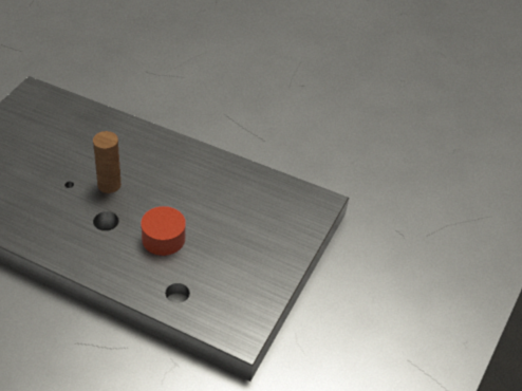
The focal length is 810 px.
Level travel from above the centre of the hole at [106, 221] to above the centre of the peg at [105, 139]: 0.023 metres
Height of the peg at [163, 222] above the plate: 0.011 metres
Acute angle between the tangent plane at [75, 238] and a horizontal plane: 0°
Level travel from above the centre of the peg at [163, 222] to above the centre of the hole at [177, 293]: 0.031 metres
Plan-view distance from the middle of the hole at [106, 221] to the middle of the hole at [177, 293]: 0.052 metres
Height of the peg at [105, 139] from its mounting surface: 0.029 metres
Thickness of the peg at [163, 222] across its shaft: 0.020 metres
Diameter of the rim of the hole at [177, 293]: 0.011 metres
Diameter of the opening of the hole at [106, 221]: 0.012 metres
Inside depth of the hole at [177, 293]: 0.007 metres
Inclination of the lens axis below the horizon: 46°
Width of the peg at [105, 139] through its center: 0.011 metres
